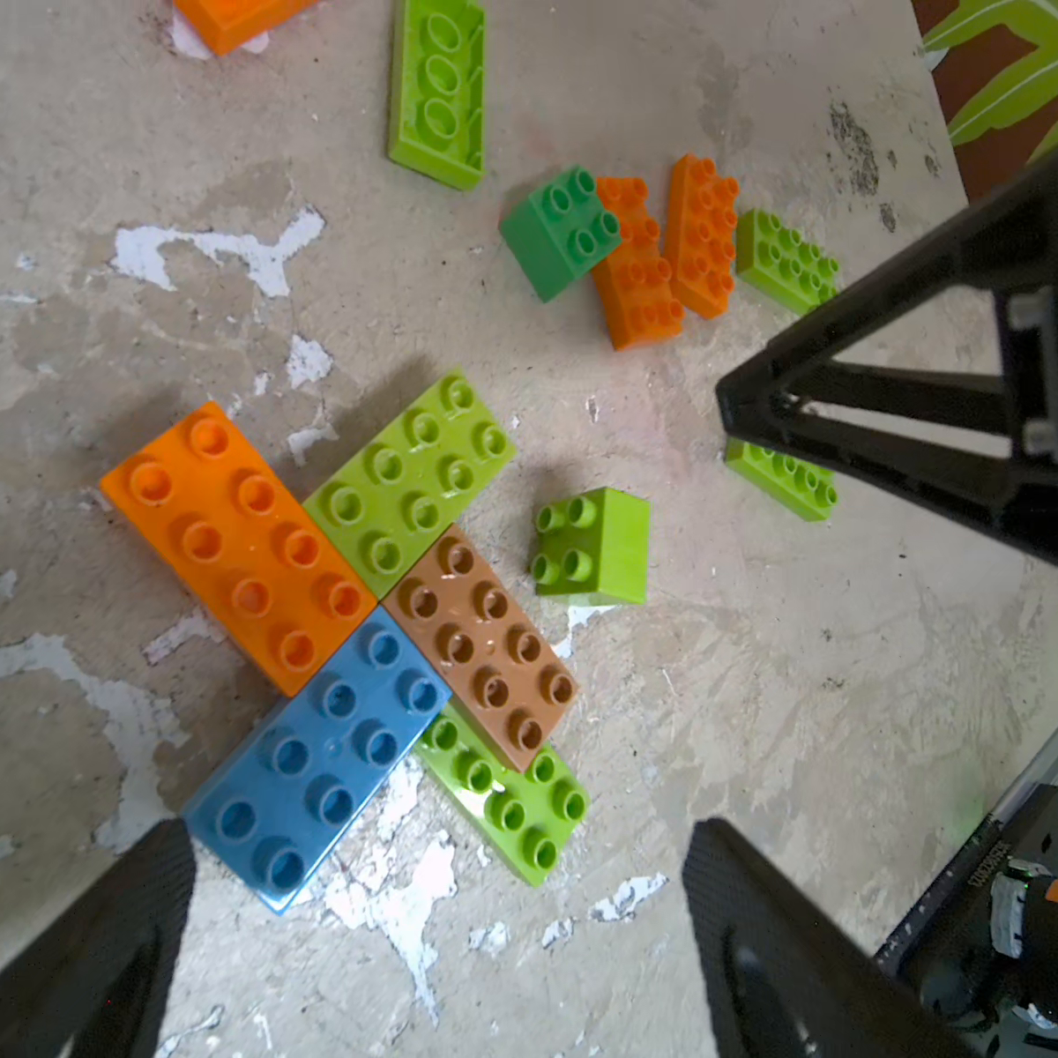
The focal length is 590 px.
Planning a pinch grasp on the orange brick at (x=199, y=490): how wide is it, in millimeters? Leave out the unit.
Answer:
31
